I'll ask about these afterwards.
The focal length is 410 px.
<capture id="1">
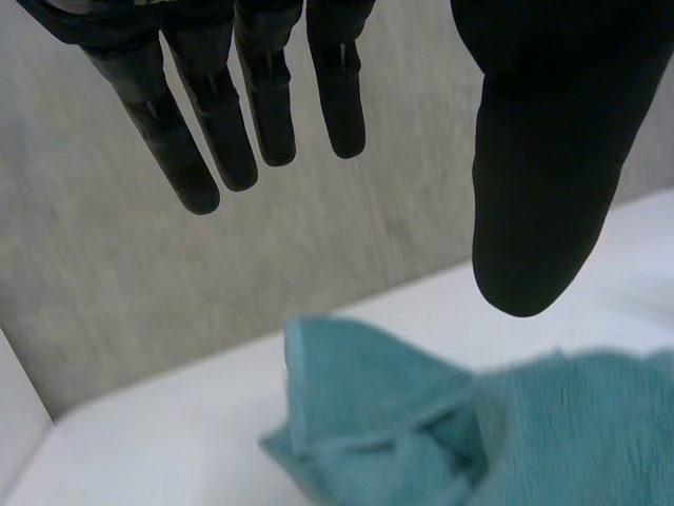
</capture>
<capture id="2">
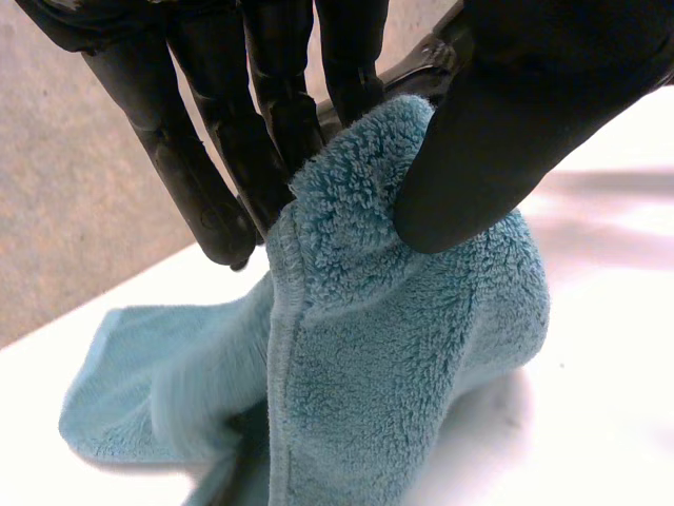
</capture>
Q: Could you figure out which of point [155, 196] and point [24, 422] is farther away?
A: Of point [155, 196] and point [24, 422], the more distant from the viewpoint is point [155, 196].
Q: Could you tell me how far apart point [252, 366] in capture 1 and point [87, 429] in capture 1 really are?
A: The distance separating point [252, 366] in capture 1 and point [87, 429] in capture 1 is roughly 9.1 inches.
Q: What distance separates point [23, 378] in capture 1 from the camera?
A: Measured from the camera, point [23, 378] in capture 1 is 22.6 inches away.
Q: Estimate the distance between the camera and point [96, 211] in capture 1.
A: From where the picture was taken, point [96, 211] in capture 1 is about 22.7 inches away.
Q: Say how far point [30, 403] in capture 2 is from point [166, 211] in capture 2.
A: Point [166, 211] in capture 2 lies at a distance from point [30, 403] in capture 2 of about 14.6 inches.
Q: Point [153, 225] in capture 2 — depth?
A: The camera sees point [153, 225] in capture 2 at a depth of 29.6 inches.
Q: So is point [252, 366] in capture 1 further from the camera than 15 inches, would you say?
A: Yes.
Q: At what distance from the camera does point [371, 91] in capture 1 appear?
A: The photo places point [371, 91] in capture 1 at a depth of 25.4 inches.
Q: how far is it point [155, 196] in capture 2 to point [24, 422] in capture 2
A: The distance from point [155, 196] in capture 2 to point [24, 422] in capture 2 is 15.9 inches.
